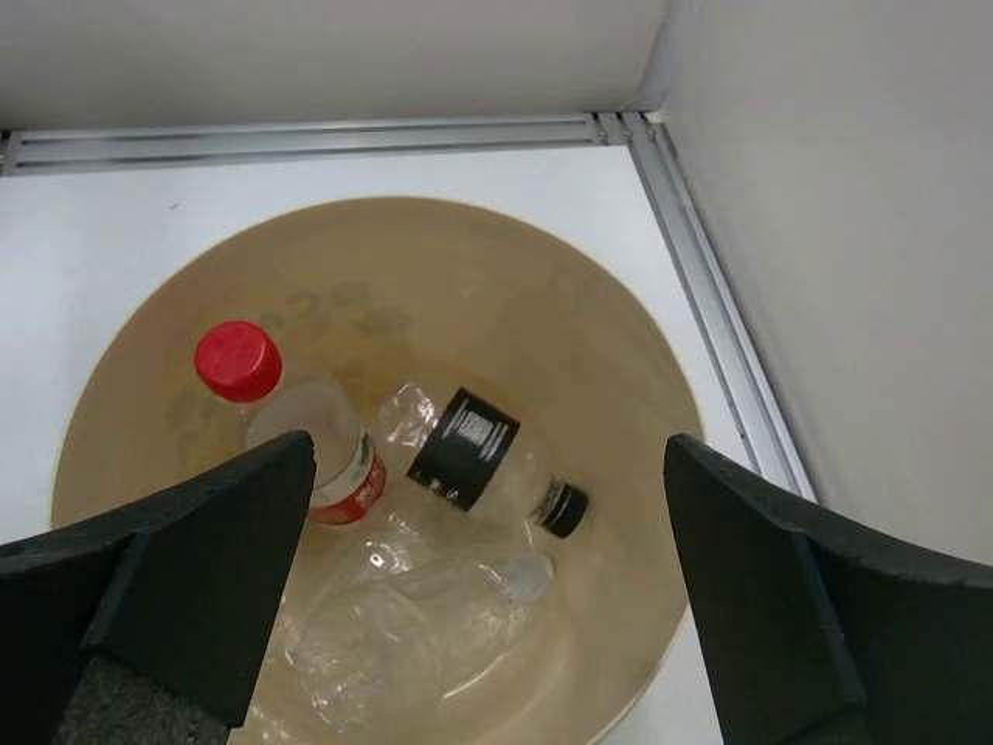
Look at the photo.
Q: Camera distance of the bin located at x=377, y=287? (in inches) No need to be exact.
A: Approximately 12 inches.
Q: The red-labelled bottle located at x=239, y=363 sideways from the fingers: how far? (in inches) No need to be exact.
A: Left by 4 inches.
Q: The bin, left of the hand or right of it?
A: Left.
